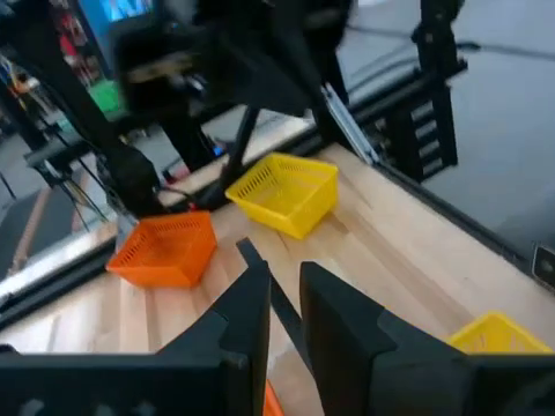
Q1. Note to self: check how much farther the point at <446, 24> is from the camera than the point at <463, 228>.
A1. 22.3 centimeters

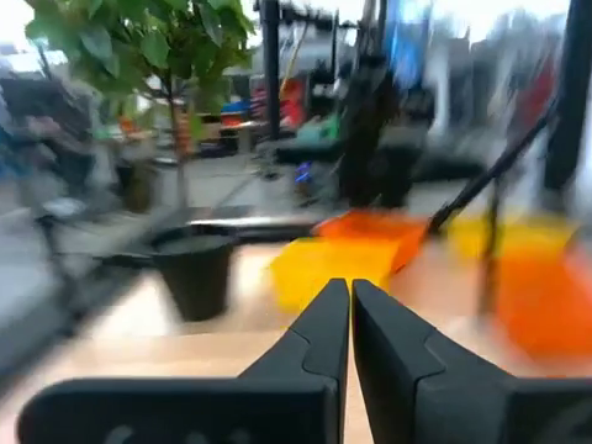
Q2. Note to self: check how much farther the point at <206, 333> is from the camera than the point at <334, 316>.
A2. 32.9 centimeters

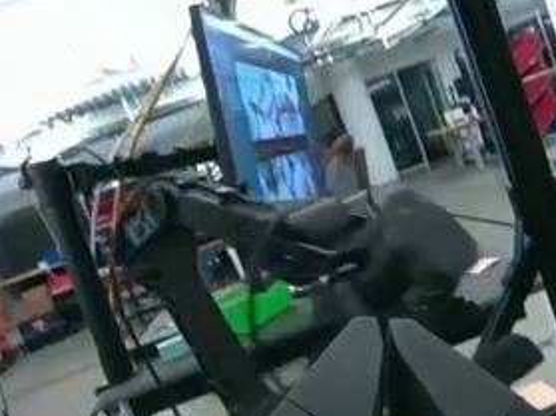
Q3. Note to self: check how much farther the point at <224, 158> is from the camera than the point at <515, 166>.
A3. 22.4 centimeters

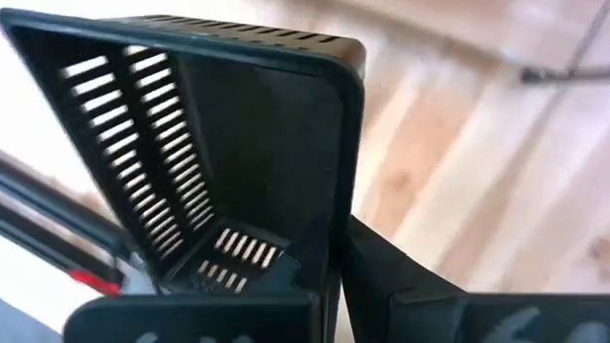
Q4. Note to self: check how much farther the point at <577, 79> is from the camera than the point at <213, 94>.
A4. 7.7 centimeters

